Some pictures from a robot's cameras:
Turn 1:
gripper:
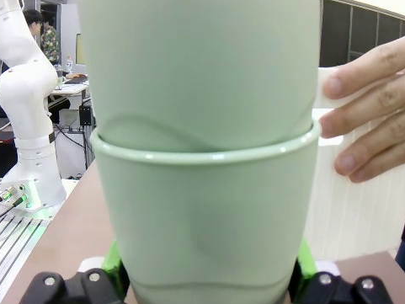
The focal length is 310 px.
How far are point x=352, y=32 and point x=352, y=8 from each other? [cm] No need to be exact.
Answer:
Around 50 centimetres
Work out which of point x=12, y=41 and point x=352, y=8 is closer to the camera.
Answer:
Point x=12, y=41
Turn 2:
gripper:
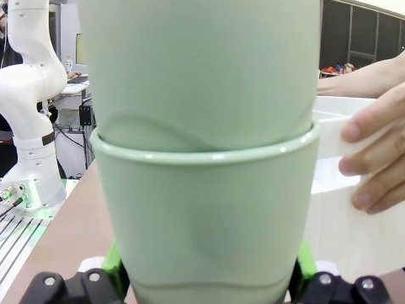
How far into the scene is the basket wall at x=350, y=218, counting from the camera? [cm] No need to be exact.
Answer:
Around 19 centimetres
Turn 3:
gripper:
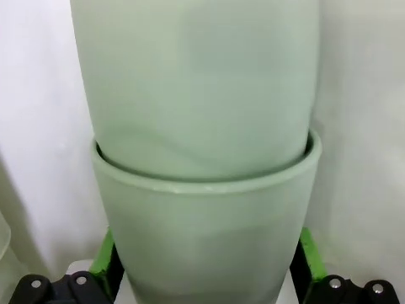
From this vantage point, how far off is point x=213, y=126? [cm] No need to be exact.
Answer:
Around 7 centimetres
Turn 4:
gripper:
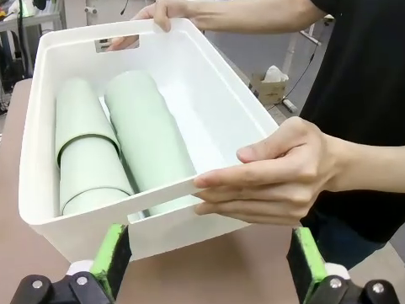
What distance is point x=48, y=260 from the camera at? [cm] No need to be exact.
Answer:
Around 46 centimetres
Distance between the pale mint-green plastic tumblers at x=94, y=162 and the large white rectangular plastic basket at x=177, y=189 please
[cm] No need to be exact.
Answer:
Around 11 centimetres
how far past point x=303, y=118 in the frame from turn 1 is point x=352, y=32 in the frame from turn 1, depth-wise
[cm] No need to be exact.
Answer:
Around 506 centimetres
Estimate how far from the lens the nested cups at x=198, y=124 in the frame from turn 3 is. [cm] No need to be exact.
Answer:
Around 7 centimetres
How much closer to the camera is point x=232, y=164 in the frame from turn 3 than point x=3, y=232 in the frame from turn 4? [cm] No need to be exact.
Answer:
40 centimetres
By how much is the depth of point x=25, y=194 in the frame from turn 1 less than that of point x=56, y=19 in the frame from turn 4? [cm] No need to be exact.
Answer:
117 centimetres
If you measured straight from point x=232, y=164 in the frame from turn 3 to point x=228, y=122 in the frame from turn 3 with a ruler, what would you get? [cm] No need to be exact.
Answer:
Around 1 centimetre
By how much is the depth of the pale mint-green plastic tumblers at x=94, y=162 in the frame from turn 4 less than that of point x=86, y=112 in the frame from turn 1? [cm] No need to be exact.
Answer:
199 centimetres
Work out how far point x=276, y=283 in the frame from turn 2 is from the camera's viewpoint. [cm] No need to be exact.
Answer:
Around 10 centimetres
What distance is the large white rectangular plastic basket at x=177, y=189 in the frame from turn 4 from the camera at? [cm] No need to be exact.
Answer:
Around 25 centimetres
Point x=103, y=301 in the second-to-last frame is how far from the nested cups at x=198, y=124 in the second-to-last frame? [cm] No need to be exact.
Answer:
Around 6 centimetres
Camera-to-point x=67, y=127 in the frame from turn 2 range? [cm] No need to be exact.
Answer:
Around 240 centimetres
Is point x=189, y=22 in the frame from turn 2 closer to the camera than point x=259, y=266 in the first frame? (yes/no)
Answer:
Yes
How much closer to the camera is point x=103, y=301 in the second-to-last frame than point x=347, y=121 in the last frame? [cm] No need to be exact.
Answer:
45 centimetres
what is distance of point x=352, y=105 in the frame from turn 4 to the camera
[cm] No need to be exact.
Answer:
Around 52 centimetres
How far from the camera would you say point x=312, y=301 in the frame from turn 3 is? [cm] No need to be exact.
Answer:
Around 9 centimetres
